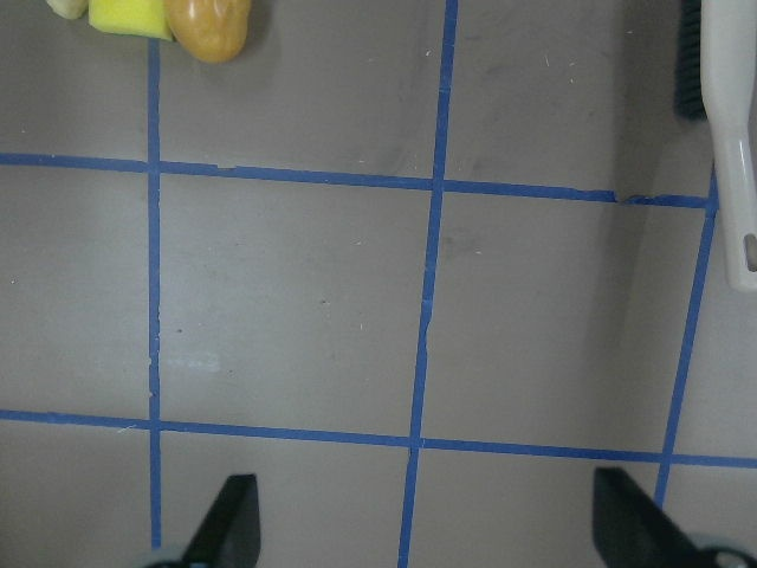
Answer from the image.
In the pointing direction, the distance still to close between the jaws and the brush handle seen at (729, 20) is 25.6 cm.
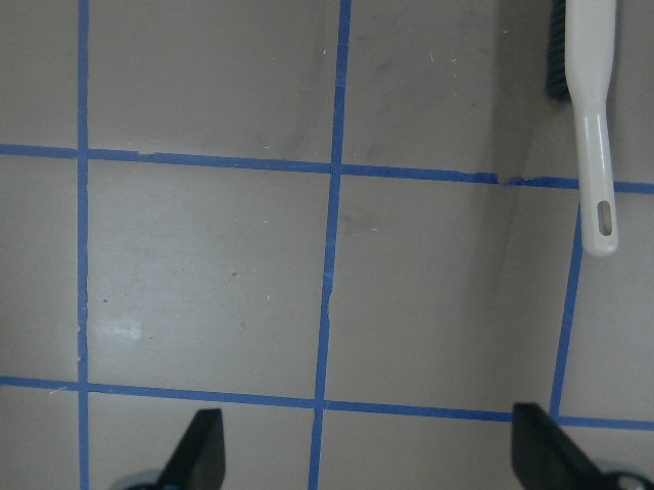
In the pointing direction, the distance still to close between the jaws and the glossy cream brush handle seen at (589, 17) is 23.9 cm.
